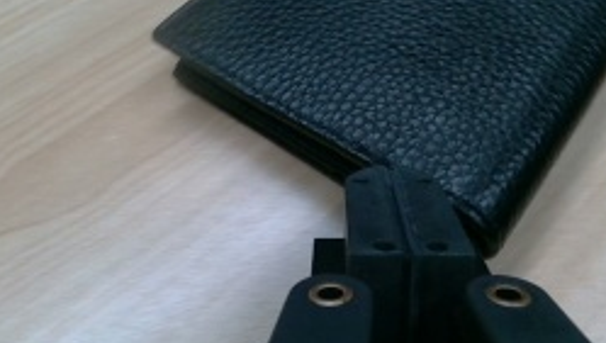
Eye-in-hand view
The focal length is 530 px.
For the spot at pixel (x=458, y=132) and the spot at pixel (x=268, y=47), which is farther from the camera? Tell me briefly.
The spot at pixel (x=268, y=47) is the more distant one.
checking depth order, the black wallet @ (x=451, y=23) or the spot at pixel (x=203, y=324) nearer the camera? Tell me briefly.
It looks like the spot at pixel (x=203, y=324) is nearer.
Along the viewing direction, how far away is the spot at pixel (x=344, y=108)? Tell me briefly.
It's 121 mm away.
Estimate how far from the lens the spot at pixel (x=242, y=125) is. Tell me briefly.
136 mm from the camera.
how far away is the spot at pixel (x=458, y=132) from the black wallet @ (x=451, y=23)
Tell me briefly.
Roughly 46 mm.
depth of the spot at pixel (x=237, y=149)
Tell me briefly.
About 133 mm.
